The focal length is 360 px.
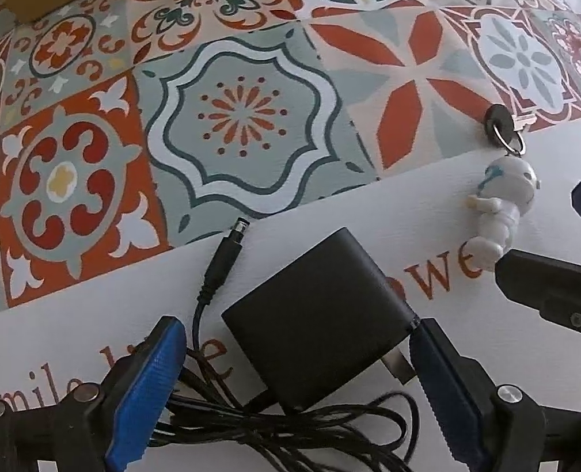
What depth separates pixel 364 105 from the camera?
0.154 meters

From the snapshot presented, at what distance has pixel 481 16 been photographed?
6.95 inches

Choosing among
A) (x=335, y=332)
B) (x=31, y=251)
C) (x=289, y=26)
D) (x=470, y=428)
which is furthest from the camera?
(x=289, y=26)

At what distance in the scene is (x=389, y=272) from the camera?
0.455ft

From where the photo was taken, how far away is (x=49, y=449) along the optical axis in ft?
0.185

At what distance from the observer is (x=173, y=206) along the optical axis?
141 mm

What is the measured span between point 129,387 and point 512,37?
0.272 metres

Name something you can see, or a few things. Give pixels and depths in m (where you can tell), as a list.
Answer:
- patterned tile cloth [239,116]: 0.151 m
- tangled black cable [302,438]
- black power adapter [322,320]: 0.109 m

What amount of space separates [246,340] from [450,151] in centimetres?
12.3

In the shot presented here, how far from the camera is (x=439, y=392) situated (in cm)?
8.5

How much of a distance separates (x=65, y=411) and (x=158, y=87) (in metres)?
0.144

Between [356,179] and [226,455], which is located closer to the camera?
[226,455]

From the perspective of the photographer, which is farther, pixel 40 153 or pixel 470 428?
pixel 40 153

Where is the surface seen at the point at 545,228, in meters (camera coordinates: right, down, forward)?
(0.129, -0.003, 0.146)

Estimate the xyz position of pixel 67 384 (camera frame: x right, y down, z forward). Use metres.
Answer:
(-0.097, 0.065, 0.122)

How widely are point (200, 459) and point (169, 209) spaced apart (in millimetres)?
104

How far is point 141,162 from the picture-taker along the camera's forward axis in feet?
0.474

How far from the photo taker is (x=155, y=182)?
0.142m
